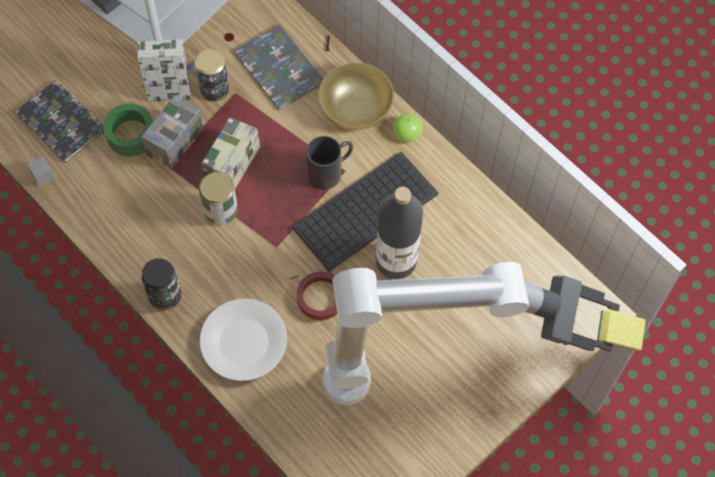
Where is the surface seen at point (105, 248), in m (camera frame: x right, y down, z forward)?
(-0.537, 0.021, 2.769)

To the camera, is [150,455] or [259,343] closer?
[150,455]

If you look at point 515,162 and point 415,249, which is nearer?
point 415,249

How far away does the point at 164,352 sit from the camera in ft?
11.686

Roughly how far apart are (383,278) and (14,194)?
4.827 ft

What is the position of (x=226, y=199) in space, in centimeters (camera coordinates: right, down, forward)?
(-27.2, -8.1, 270.1)

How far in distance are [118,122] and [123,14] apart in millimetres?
293

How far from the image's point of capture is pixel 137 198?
2.820 meters

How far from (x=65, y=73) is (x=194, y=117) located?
0.357 meters

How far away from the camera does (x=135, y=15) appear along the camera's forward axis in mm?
3014

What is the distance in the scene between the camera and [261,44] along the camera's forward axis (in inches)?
117.40

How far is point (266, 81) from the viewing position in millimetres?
2940

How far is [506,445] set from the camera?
346.3cm

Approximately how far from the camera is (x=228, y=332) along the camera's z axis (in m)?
2.687

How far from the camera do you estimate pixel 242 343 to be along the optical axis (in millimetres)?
2678

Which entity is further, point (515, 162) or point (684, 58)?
point (684, 58)

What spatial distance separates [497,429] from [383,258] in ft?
1.367
